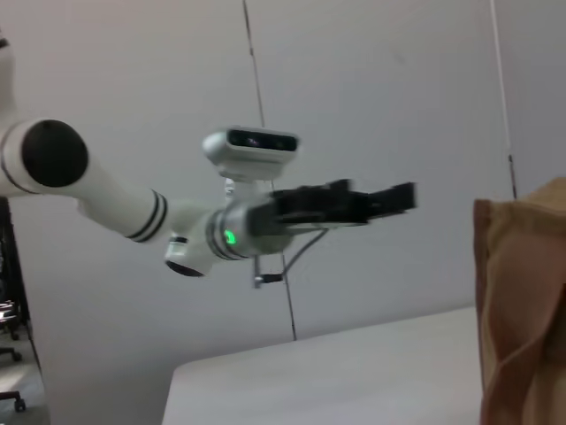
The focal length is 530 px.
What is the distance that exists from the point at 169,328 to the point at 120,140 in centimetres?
30.0

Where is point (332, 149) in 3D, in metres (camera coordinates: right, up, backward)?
(0.069, 0.104, -0.861)

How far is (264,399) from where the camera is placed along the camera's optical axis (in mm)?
628

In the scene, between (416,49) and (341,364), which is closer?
(341,364)

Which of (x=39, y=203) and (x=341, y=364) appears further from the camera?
(x=39, y=203)

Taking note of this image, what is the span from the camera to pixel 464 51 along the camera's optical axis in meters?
0.886

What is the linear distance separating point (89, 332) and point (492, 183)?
2.257ft

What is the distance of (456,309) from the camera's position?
896 millimetres

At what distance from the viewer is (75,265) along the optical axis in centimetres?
82.1

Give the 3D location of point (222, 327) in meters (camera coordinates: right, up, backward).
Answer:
(-0.106, -0.179, -0.848)

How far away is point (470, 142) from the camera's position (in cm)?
89.5

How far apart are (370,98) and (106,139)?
419 millimetres

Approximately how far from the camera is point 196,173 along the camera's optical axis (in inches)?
32.84

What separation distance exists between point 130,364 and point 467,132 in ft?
2.150

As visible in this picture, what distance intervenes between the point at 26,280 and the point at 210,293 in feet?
0.895

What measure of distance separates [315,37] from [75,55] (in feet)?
1.195

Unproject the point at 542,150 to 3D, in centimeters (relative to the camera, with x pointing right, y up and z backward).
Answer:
(40.3, 10.0, -85.9)

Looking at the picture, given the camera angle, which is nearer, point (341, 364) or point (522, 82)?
point (341, 364)

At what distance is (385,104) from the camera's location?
0.872m

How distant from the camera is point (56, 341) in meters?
0.820

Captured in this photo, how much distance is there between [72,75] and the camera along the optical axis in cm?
80.3
